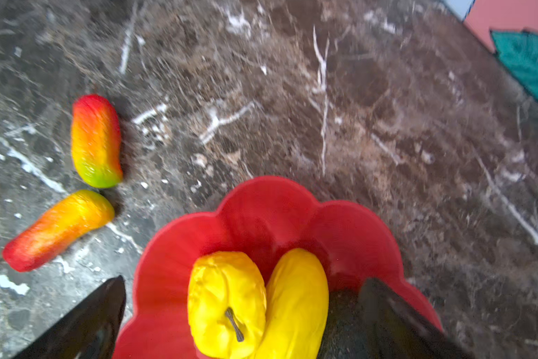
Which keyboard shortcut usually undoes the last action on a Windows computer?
Ctrl+Z
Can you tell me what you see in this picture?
I see a red scalloped bowl holding yellow toy-like produce and a dark item, with more colourful pieces lying beside it on a dark marbled surface and my gripper at the bottom edge.
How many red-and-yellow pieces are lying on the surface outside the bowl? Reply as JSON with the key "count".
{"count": 2}
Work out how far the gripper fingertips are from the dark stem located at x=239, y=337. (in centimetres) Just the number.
9
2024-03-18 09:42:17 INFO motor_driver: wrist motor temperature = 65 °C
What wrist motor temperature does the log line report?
65 °C
